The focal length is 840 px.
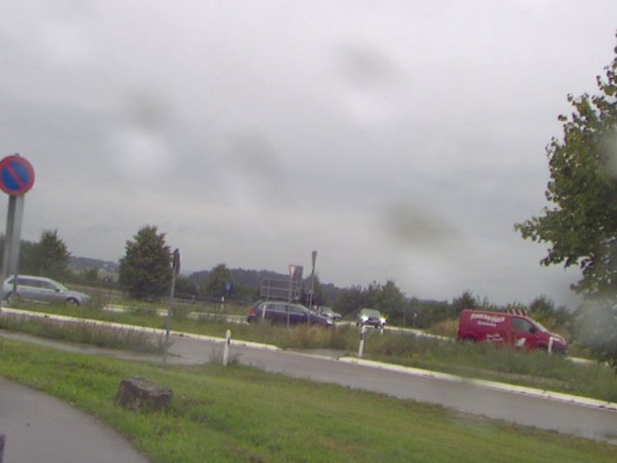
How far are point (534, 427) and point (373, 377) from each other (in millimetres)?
8527

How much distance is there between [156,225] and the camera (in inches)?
2485

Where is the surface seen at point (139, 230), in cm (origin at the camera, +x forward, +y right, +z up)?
(6201, -1259, 0)

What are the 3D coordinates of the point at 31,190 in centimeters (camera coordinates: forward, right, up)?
(1251, -416, 58)

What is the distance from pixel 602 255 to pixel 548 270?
0.68 m

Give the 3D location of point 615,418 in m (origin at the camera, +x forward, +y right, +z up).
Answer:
(21.01, 7.64, -4.51)

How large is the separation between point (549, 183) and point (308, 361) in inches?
776

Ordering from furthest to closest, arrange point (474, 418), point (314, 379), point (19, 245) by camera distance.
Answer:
point (314, 379)
point (474, 418)
point (19, 245)

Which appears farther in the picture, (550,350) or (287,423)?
(550,350)

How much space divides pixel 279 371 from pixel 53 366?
43.2ft

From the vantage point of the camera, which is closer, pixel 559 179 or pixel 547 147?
pixel 559 179

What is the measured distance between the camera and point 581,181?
8654 millimetres

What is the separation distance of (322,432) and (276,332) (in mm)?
26258

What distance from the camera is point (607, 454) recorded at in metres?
14.8

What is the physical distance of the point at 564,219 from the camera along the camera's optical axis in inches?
425

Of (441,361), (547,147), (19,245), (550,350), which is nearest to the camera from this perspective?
(547,147)

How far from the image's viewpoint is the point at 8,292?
1611 inches

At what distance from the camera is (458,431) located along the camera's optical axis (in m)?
14.8

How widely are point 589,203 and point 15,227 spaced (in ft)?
26.8

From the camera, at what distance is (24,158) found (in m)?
12.5

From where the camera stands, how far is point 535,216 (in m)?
10.9

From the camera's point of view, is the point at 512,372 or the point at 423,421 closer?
the point at 423,421

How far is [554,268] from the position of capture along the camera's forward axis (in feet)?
29.7
